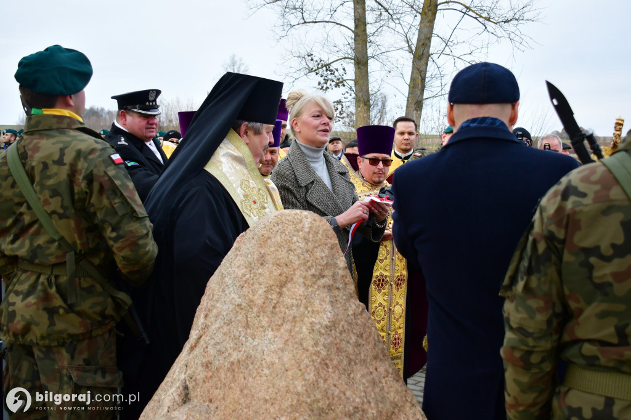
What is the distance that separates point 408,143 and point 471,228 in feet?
18.9

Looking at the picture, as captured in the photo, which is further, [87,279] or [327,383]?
[87,279]

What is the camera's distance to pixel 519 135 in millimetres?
7109

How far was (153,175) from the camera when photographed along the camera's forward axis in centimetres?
437

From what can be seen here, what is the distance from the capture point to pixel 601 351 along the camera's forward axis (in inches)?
56.2

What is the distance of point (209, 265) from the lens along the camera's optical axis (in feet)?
7.98

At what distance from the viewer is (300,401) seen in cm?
160

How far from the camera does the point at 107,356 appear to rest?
2592mm

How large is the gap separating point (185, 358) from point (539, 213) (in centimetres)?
128

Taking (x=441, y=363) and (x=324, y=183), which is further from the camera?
(x=324, y=183)

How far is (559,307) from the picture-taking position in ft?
4.95

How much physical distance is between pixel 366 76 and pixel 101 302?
34.8 feet

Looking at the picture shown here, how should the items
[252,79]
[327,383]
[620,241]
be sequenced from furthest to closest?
1. [252,79]
2. [327,383]
3. [620,241]

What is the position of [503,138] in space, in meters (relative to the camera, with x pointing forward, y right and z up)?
(1.88, 0.69, 0.26)

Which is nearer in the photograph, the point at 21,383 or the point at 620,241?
the point at 620,241

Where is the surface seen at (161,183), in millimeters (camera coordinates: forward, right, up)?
(2811, -843, 146)

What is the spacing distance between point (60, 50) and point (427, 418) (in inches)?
96.3

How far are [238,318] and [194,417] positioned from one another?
13.6 inches

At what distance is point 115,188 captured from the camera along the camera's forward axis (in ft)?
7.96

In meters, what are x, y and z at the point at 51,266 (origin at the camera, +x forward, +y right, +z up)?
(2.49, -1.28, -0.27)

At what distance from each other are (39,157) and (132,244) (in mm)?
602

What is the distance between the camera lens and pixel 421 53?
11766mm

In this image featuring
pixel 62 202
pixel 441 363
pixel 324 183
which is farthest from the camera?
pixel 324 183
